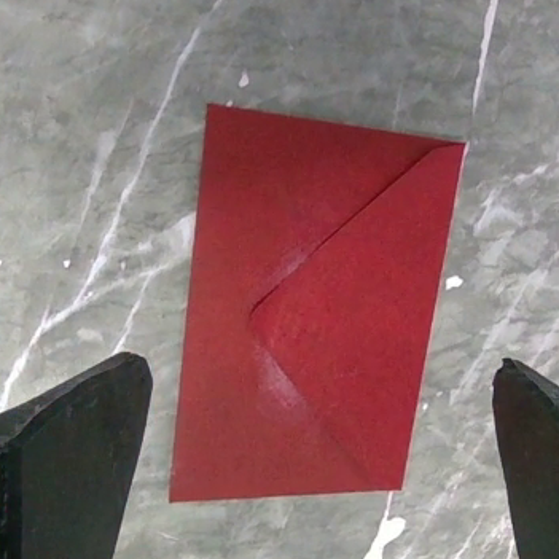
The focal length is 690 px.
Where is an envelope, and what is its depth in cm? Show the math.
Location: (319, 252)
Edge pixels: (281, 495), (337, 123)
Size in the image = √((337 - 281)² + (495 - 123)²) = 376 px
Actual size ≈ 16.5 cm
Depth = focal length × actual size / size in the image = 690 × 16.5 / 376 = 30.3 cm
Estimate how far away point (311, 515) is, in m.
0.321
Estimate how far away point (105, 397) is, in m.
0.125
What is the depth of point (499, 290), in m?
0.327
